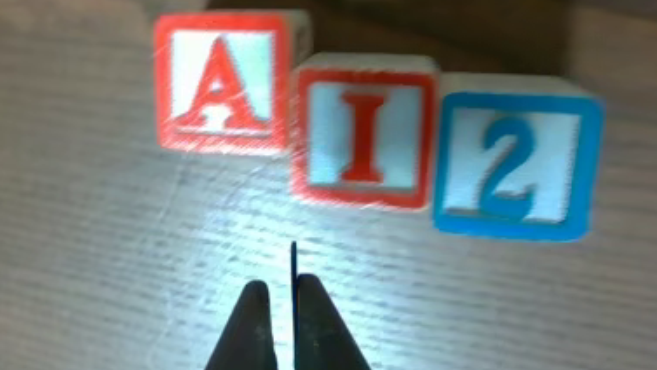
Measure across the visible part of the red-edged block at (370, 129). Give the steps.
True span ≈ 2.8 cm
Endpoints: (295, 125), (432, 134)
Span in the image = sqrt((432 - 295)^2 + (134 - 125)^2) = 137 px
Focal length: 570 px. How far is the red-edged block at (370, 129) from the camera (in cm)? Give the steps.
Distance from the camera = focal length * true span / span in the image = 570 * 2.8 / 137 = 11.6 cm
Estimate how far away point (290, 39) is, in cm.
11.6
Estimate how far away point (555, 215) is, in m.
0.112
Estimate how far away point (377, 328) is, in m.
0.157
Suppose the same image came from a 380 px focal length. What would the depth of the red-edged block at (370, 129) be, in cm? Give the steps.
Distance from the camera = focal length * true span / span in the image = 380 * 2.8 / 137 = 7.8 cm
